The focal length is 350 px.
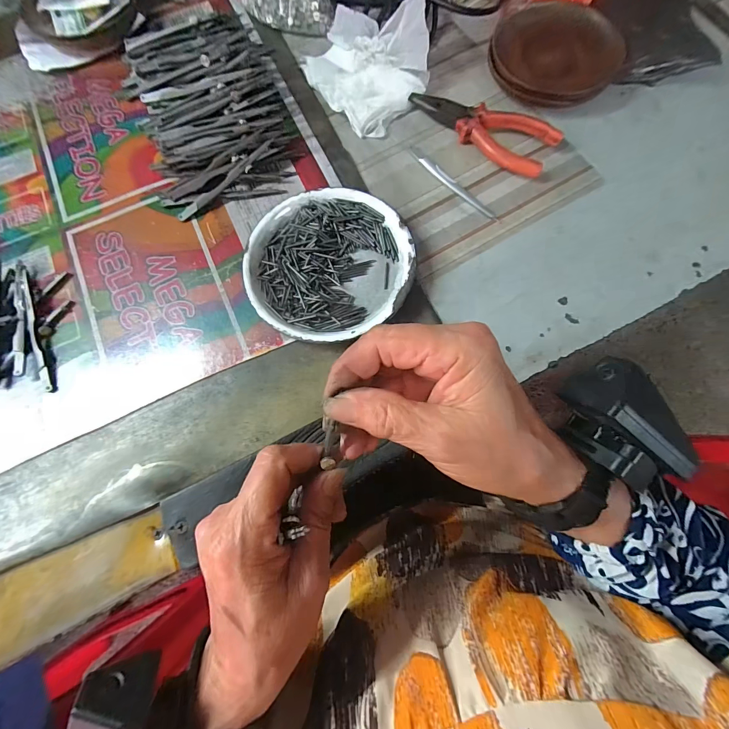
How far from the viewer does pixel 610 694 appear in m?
0.153

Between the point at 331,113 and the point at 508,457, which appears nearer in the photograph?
the point at 508,457

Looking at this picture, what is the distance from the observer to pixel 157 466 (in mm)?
247

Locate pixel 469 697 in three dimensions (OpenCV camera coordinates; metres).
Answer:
(0.051, 0.163, 0.170)

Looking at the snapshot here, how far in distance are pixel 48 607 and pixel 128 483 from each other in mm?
85

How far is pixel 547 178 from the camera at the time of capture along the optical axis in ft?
1.019

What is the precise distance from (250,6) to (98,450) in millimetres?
456

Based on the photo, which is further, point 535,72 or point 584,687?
point 535,72

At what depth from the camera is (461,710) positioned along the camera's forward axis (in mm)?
167

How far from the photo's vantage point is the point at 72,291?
0.948 feet

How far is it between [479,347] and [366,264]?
0.537 feet

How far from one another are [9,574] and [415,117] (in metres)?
0.479

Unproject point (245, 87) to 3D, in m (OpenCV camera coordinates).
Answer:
(-0.102, -0.238, 0.299)

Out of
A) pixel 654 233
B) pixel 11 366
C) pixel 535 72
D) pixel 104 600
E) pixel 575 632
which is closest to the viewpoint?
pixel 575 632

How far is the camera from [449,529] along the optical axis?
0.297 metres

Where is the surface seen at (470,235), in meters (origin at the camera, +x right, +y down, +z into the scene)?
(0.090, -0.110, 0.295)

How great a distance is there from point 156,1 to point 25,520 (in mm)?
523

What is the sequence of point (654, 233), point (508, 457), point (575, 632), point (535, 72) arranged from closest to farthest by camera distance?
1. point (508, 457)
2. point (575, 632)
3. point (654, 233)
4. point (535, 72)

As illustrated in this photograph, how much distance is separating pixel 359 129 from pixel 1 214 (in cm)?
33.3

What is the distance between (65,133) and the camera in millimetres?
335

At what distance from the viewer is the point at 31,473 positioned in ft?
0.826

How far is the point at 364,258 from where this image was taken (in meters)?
0.284

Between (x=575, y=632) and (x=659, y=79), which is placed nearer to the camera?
(x=575, y=632)
